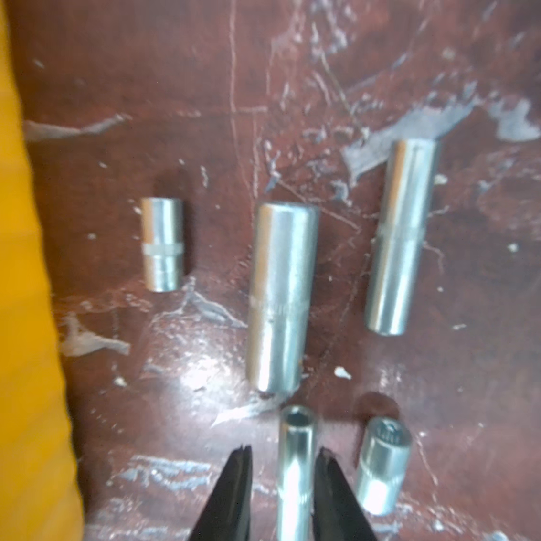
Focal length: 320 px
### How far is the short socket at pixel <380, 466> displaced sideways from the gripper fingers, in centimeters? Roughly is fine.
right by 3

